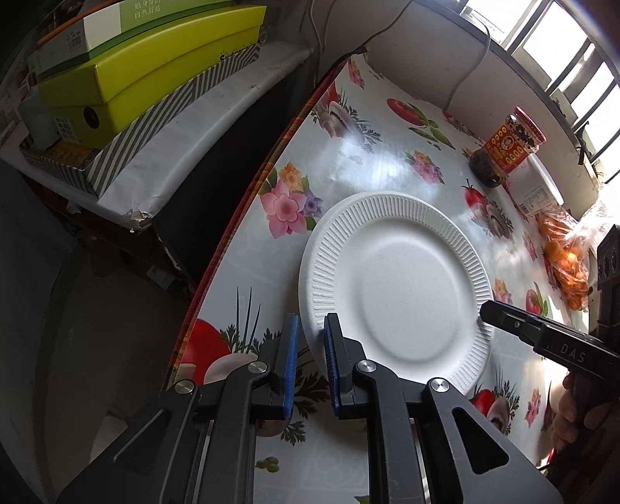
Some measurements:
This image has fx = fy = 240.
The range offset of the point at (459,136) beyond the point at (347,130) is eleven centimetres.
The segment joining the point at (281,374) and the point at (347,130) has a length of twenty-three centimetres.
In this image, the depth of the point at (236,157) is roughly twenty-nine centimetres.
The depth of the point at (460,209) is twenty-three centimetres.
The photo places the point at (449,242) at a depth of nineteen centimetres.
